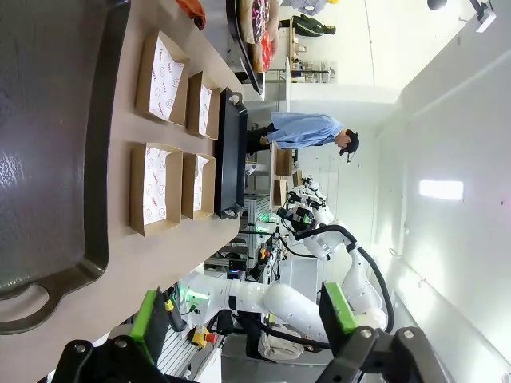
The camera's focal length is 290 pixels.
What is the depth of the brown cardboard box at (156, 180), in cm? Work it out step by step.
Physical size ~ 15.6 cm
Edges: (155, 233), (157, 144)
Size in the image = sqrt((157 - 155)**2 + (233 - 144)**2) = 89 px
Distance from the camera = focal length * physical size / size in the image = 290 * 15.6 / 89 = 50.8 cm
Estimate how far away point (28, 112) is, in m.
0.22
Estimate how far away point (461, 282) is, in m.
2.20
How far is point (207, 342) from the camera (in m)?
1.15
